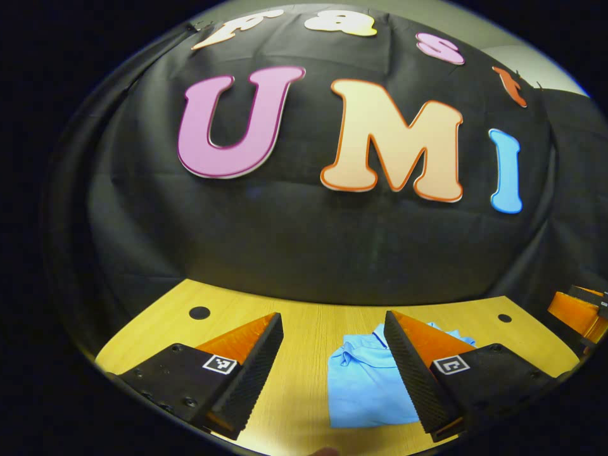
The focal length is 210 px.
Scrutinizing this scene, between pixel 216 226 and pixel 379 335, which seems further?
pixel 216 226

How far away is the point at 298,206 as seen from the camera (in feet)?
1.311

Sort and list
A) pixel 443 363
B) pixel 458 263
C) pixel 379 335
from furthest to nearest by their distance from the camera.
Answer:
pixel 458 263
pixel 379 335
pixel 443 363

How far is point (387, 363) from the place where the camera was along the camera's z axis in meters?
0.248

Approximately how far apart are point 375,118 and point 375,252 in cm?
32.9

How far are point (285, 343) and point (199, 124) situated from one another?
1.798ft

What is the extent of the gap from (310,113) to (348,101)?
84 mm

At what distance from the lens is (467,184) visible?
0.349 m

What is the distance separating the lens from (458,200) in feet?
1.180

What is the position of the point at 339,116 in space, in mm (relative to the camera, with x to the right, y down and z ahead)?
(61, -255, 347)

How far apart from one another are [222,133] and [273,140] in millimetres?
123

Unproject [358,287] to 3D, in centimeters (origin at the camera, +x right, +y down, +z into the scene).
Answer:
(12.4, 15.9, 44.4)

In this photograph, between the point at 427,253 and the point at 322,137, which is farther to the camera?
the point at 427,253

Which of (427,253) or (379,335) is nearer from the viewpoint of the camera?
(379,335)

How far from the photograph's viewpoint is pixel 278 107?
13.55 inches

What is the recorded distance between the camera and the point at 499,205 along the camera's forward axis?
13.40 inches

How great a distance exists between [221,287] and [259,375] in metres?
0.459

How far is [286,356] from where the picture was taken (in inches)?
11.23

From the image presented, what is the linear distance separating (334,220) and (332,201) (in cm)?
4.4

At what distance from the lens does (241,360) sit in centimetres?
7.5

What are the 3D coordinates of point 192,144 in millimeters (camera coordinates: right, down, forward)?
(-262, -210, 374)

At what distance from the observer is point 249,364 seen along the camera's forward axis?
7.2 cm

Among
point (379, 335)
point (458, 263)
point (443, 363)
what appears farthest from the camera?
point (458, 263)
